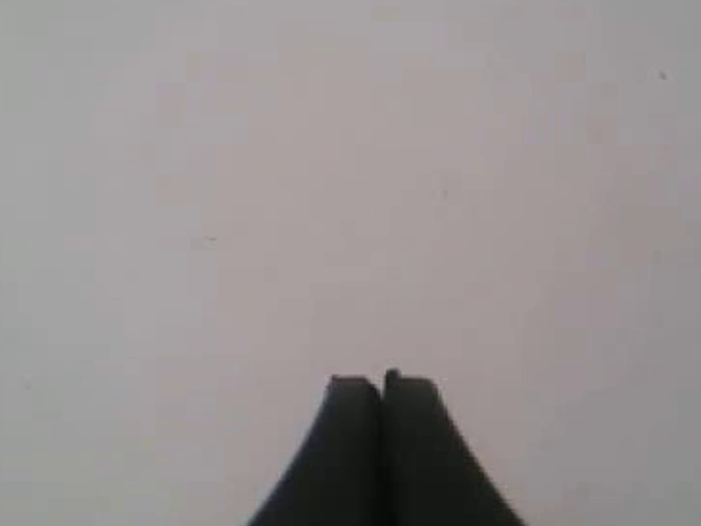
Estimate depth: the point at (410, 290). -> Its depth is about 31.0 cm.
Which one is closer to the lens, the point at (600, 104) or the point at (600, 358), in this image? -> The point at (600, 358), it seems.
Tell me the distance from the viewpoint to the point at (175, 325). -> Maybe 30.0 cm.
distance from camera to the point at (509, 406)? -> It's 27.7 cm away.
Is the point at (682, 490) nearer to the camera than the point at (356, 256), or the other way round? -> I'd say the point at (682, 490).
